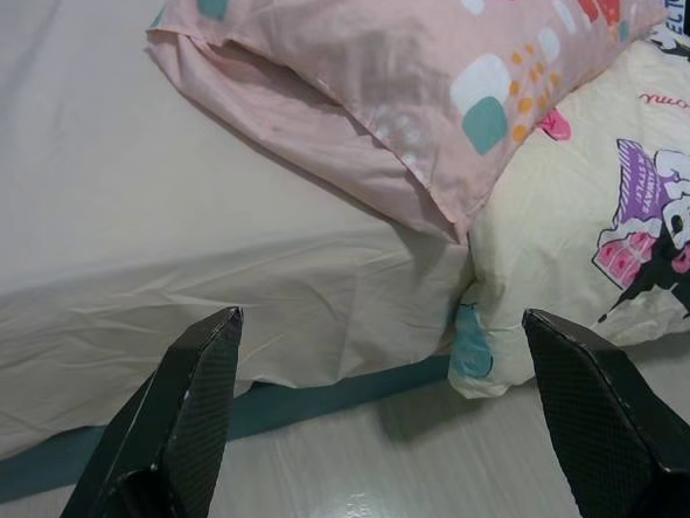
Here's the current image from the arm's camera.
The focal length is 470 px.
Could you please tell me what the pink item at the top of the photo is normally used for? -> Resting one's head on
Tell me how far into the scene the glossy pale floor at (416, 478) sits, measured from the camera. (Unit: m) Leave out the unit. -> 0.760
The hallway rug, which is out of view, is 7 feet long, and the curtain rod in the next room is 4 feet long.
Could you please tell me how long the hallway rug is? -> The hallway rug is 7 feet long.
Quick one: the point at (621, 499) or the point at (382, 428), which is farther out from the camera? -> point at (382, 428)
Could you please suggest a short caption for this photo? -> Pillows at the edge of a bed
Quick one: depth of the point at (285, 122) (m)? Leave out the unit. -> 0.487
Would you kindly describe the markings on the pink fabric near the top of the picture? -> It has rounded white and teal shapes, along with clusters of small orange and white dots.
